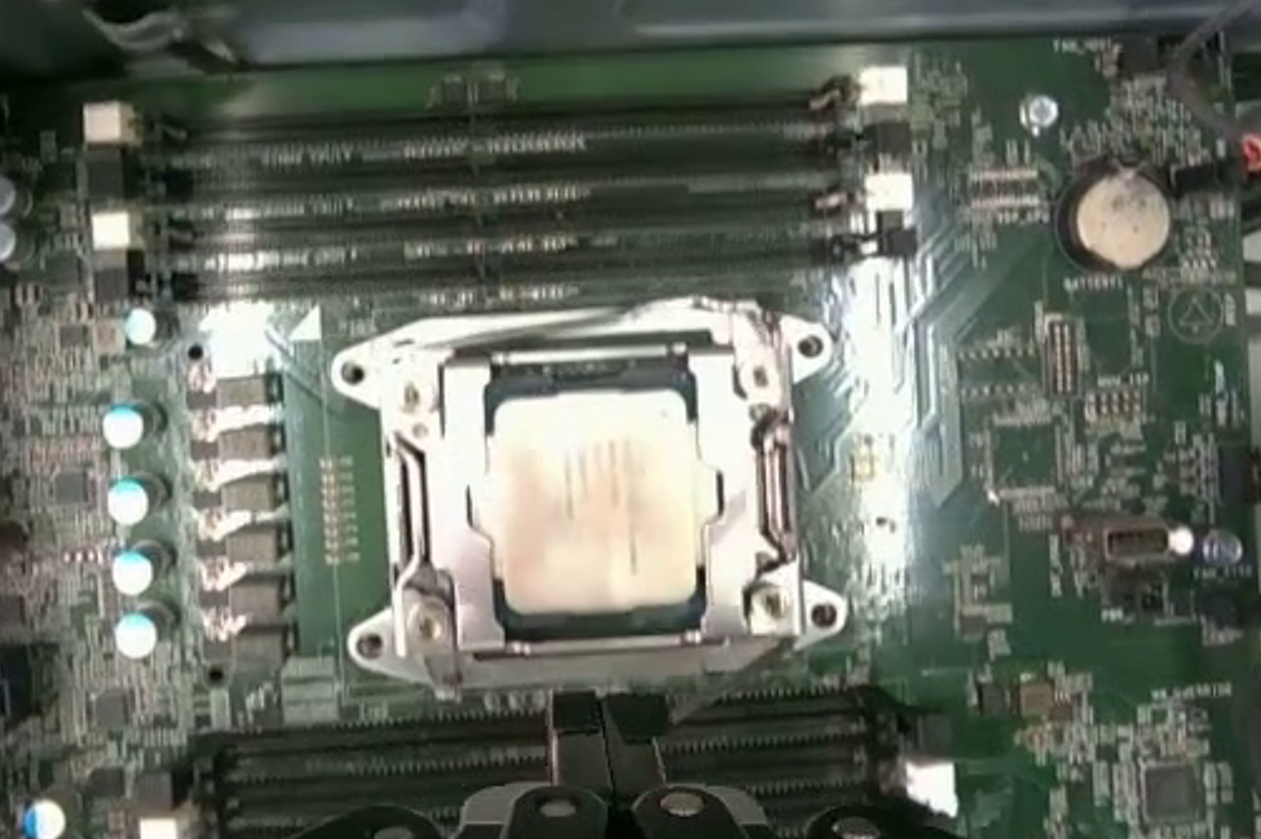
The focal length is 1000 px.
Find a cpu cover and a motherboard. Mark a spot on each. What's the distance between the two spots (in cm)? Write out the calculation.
Cpu cover: pixel (591, 350), depth: about 20.2 cm
Motherboard: pixel (1048, 571), depth: about 21.0 cm
Gap in the image plane: about 10.8 cm
Depth gap = 21.0 - 20.2 = 0.8 cm
Total distance = sqrt(gap in the image plane^2 + depth gap^2) = sqrt(10.8^2 + 0.8^2) = 10.8 cm
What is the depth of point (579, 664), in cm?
20.4
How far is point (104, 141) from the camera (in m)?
0.185
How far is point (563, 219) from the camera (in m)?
0.204
